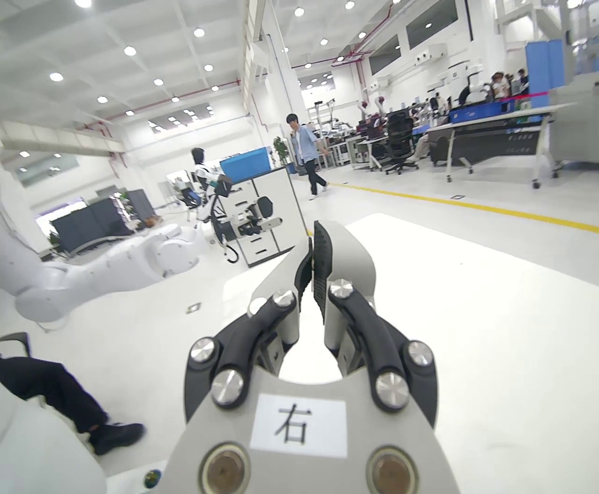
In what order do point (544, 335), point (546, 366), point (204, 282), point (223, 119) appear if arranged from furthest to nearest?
point (223, 119), point (204, 282), point (544, 335), point (546, 366)

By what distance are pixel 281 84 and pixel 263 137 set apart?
193.9cm

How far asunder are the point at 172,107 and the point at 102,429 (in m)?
6.730

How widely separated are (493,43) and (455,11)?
108.6 cm

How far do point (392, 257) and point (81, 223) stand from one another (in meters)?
4.945

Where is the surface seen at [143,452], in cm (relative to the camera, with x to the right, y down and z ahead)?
(-81.8, 109.7, 101.8)

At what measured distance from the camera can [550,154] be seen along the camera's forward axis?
2.007 m

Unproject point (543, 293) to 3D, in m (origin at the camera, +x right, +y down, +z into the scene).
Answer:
(0.358, 0.086, 0.320)

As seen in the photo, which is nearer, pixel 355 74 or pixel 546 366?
pixel 546 366

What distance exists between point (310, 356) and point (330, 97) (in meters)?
7.155

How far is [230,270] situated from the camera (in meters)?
2.746

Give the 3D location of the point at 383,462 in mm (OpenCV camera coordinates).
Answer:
(17, 48, 44)

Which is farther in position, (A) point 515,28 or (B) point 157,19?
(A) point 515,28

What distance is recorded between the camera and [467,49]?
13.667ft

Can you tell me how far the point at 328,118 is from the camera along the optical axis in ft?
20.113

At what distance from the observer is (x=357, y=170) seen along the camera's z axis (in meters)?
5.382

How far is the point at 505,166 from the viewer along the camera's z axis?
279.6 cm

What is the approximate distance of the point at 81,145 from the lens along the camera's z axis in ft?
14.741

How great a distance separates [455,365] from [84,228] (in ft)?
16.680

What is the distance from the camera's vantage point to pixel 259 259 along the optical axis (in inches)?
110.34

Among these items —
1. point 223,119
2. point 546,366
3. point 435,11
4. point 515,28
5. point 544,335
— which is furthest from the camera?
point 223,119

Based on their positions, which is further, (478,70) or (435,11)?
(435,11)

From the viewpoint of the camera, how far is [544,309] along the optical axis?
0.977 feet
